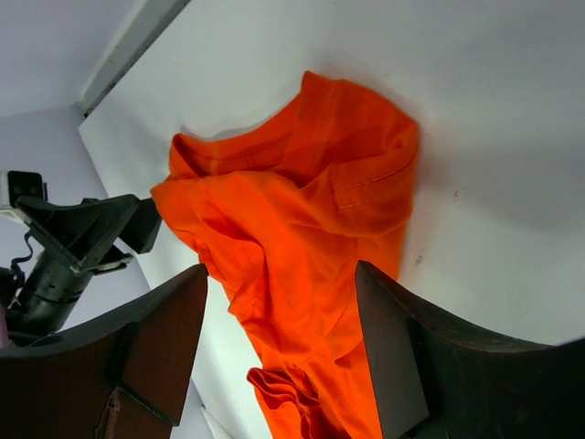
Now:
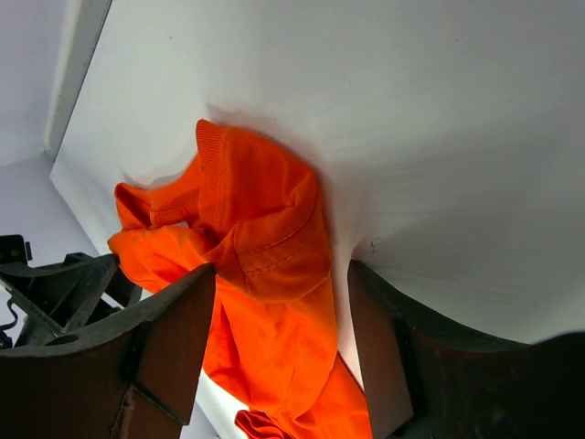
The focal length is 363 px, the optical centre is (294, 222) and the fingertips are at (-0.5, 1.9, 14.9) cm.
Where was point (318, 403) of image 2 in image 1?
[359, 347]
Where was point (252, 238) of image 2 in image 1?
[352, 175]
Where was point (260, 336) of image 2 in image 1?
[315, 280]
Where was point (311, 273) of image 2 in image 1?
[399, 212]
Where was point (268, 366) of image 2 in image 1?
[310, 314]
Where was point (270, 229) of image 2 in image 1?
[372, 167]
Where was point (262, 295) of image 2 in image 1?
[350, 228]
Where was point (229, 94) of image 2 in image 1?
[341, 50]
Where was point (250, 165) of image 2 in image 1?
[354, 115]
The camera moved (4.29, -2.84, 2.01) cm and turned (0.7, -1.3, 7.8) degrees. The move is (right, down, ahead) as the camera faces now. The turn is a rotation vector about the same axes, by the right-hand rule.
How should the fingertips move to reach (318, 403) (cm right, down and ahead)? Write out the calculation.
Same point in image 1: (359, 347)
Lens distortion: small
Without the rotation = (359, 347) rotated by (-0.7, 1.3, -7.8) degrees = (385, 342)
Shift in x = 385 - 318 = 67 px
Pixels from centre = 385 - 294 = 91 px
Depth = (focal length * move right - pixels from centre * move ahead) / shift = (363 * 4.29 - 91 * 2.01) / 67 = (1557.27 - 182.91) / 67 = 1374.36 / 67 = 20.5 cm
Right of the camera = (x - centre x) * depth / focal length = (318 - 294) * 20.5 / 363 = 1.4 cm
Down from the camera = (y - centre y) * depth / focal length = (403 - 222) * 20.5 / 363 = 10.2 cm
From the fingertips = (right, down, depth) - fingertips = (1.4, 10.2, 20.5) - (-0.5, 1.9, 14.9) = (1.9, 8.3, 5.6) cm
Would the fingertips close on that exact spot? no
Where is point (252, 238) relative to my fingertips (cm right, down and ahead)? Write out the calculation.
Same point in image 1: (352, 175)
Lens distortion: small
Without the rotation = (352, 175) rotated by (-0.7, 1.3, -7.8) degrees = (354, 171)
Shift in x = 354 - 252 = 102 px
Pixels from centre = 354 - 294 = 60 px
Depth = (focal length * move right - pixels from centre * move ahead) / shift = (363 * 4.29 - 60 * 2.01) / 102 = (1557.27 - 120.6) / 102 = 1436.67 / 102 = 14.1 cm
Right of the camera = (x - centre x) * depth / focal length = (252 - 294) * 14.1 / 363 = -1.6 cm
Down from the camera = (y - centre y) * depth / focal length = (238 - 222) * 14.1 / 363 = 0.6 cm
From the fingertips = (right, down, depth) - fingertips = (-1.6, 0.6, 14.1) - (-0.5, 1.9, 14.9) = (-1.1, -1.3, -0.8) cm
Would the fingertips close on that exact spot? maybe
